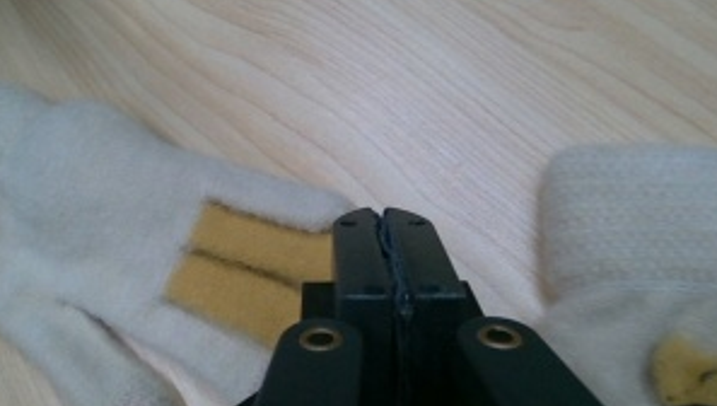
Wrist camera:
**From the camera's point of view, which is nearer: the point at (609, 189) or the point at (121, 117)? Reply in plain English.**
The point at (609, 189).

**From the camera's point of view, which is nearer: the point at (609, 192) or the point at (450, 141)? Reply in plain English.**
The point at (609, 192).

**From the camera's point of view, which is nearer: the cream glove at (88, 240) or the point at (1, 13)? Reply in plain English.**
The cream glove at (88, 240).

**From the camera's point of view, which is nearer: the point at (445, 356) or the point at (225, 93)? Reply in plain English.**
The point at (445, 356).

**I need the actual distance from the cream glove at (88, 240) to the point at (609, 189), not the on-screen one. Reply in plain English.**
The distance is about 18.1 cm.

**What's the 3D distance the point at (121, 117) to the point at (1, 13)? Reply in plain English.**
Around 13.4 cm, point to point.

